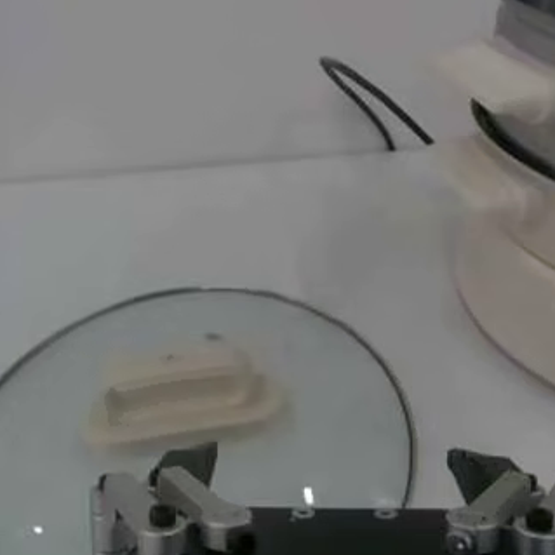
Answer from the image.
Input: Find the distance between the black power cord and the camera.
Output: 534 millimeters
